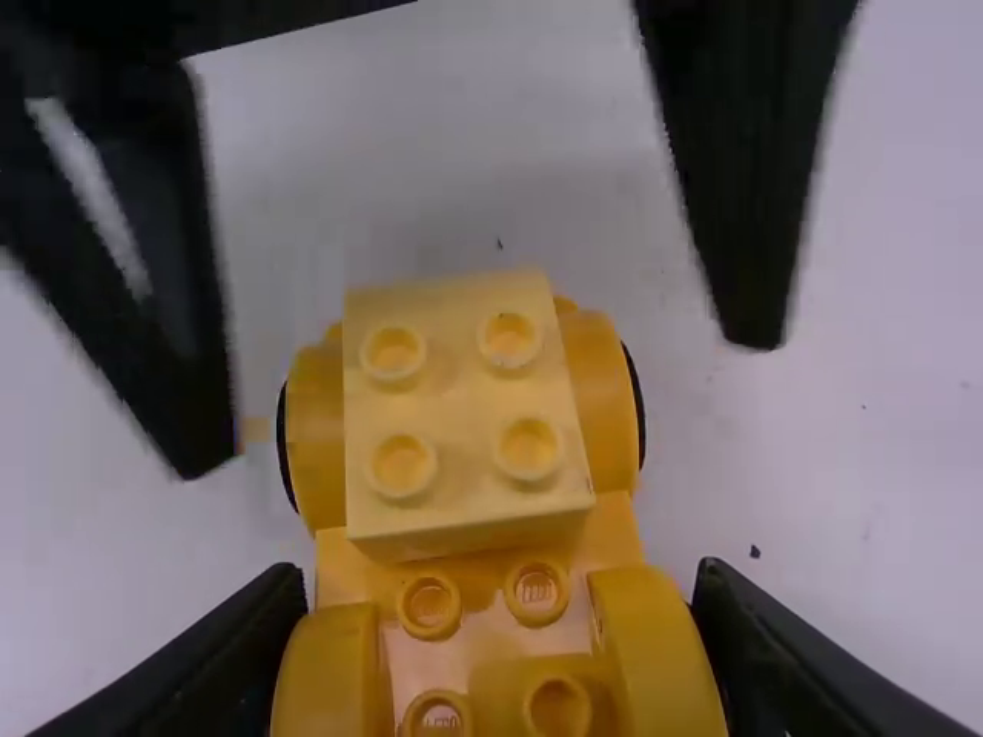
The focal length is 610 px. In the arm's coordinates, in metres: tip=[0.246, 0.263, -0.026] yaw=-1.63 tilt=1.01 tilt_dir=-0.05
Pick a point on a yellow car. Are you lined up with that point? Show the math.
Yellow car: pixel (464, 462)
Spot straight below the gripper: (497, 596)
Offset right in the image ≈ -0.004 m
Offset up in the image ≈ 0.012 m
Image right, in the arm's axes = (cos(yaw), sin(yaw)) = (cos(-1.63), sin(-1.63)) = (-0.059, -0.998)
Image up, in the arm's axes = (-sin(yaw), cos(yaw)) = (0.998, -0.059)
Move = offset right × image right + offset up × image up = -0.004 × (-0.059, -0.998) + 0.012 × (0.998, -0.059) = (0.012, 0.003) m
New position = tip + move = (0.246, 0.263) + (0.012, 0.003) = (0.258, 0.266) m
Distance to move = √(0.012² + 0.003²) = 0.012 m
Lined up (within 0.02 m)? 0.012 < 0.02, so yes
